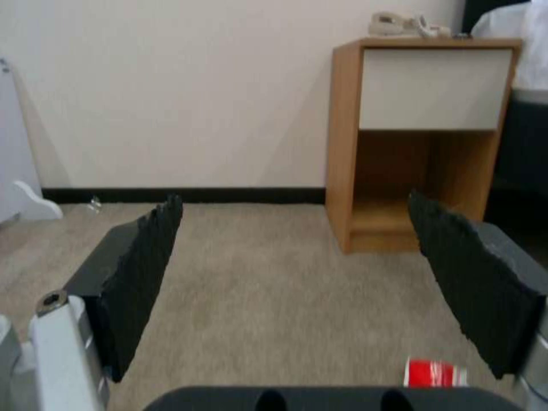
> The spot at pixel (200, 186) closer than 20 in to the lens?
no
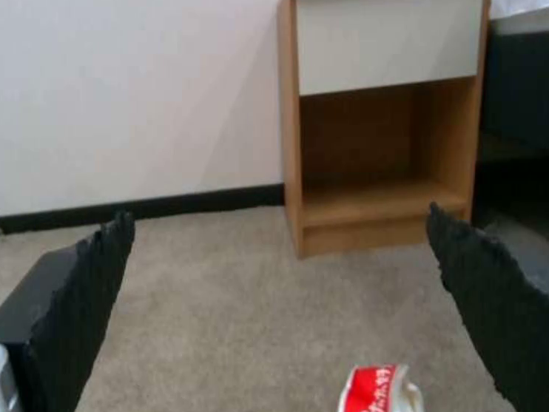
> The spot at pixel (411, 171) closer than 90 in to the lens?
yes
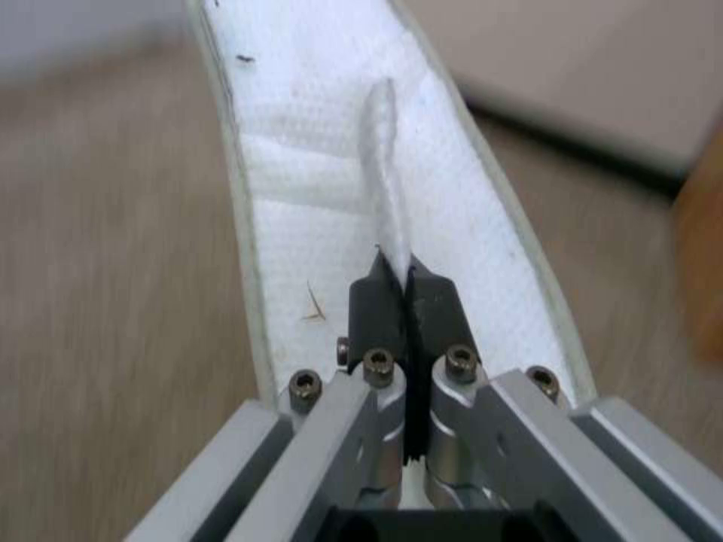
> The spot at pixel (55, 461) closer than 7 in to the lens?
no
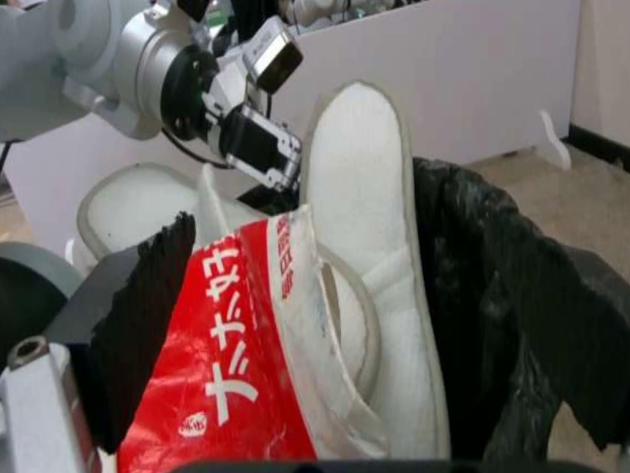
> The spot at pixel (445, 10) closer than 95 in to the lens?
yes
